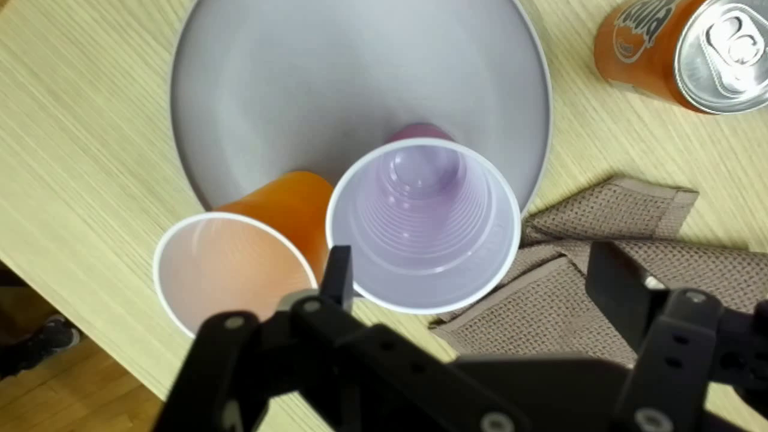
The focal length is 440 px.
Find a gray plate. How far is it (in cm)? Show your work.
Pixel: (336, 60)
Edges: (170, 104), (551, 105)
Size in the image = √((551 − 170)² + (105 − 104)²) = 381 px
Real size ≈ 26.3 cm
Depth = focal length × real size ÷ size in the image = 440 × 26.3 ÷ 381 = 30.4 cm
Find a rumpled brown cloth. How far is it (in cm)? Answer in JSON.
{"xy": [552, 306], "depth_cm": 33.0}
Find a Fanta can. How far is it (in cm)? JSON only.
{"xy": [690, 60], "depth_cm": 18.6}
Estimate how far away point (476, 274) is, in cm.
22.8
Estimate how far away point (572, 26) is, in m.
0.276
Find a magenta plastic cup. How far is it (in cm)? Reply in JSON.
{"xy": [423, 224], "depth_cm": 29.6}
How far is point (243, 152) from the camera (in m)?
0.325
